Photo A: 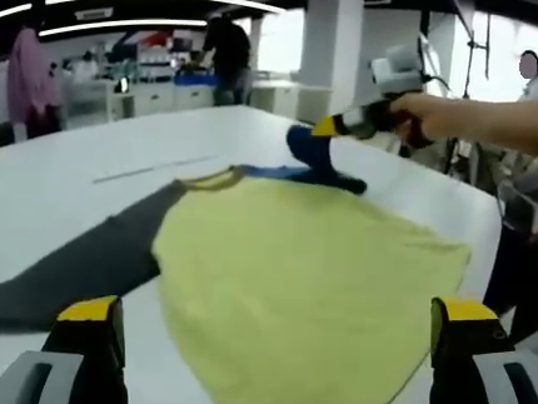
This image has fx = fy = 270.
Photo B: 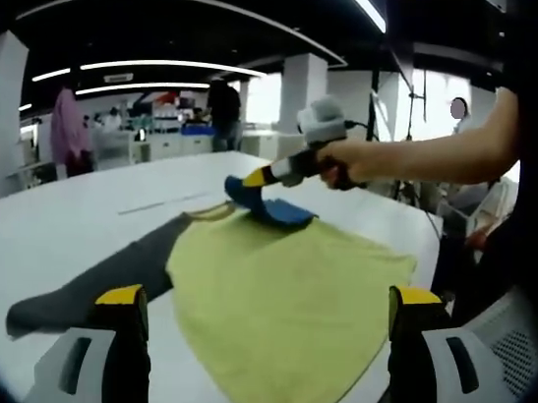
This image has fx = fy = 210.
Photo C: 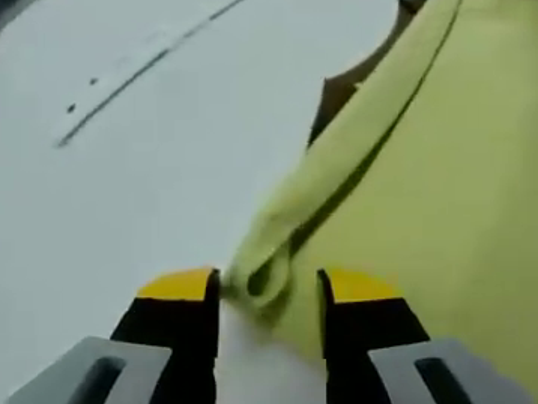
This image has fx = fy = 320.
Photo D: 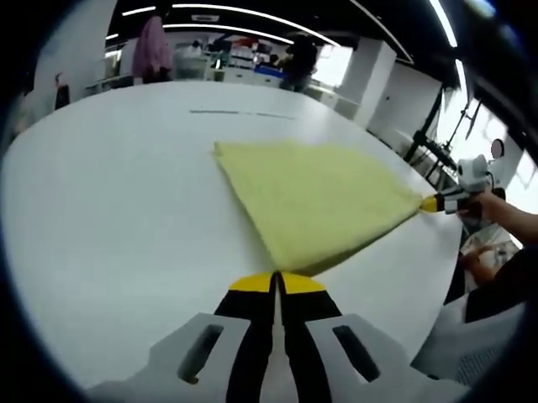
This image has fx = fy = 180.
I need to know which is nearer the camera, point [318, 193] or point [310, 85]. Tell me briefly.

point [318, 193]

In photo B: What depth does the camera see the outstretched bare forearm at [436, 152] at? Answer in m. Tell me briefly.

Maybe 0.20 metres.

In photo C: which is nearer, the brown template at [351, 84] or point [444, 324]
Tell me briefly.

point [444, 324]

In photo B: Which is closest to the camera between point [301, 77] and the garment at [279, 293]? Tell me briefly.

The nearer one is the garment at [279, 293].

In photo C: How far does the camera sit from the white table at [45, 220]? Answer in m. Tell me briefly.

About 0.19 metres.

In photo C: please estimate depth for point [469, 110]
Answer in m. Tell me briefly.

Around 0.16 metres.

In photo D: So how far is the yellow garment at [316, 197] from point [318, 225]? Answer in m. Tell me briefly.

Looks like 0.05 metres.

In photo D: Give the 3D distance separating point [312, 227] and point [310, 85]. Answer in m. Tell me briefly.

About 3.03 metres apart.

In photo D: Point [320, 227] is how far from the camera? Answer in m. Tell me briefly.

About 0.17 metres.

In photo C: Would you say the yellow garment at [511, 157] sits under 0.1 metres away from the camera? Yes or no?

no

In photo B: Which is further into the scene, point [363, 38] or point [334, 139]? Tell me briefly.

Point [363, 38] is further away.

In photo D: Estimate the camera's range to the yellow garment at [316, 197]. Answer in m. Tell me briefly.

0.21 metres or so.

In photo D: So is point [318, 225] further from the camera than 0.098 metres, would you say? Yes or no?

yes

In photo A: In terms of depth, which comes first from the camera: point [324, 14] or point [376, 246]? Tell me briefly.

Point [376, 246] is the nearer one.

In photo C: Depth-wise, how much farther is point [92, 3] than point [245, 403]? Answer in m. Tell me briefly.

0.23 metres behind.

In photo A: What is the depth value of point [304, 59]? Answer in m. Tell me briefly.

Point [304, 59] sits about 4.21 metres away.

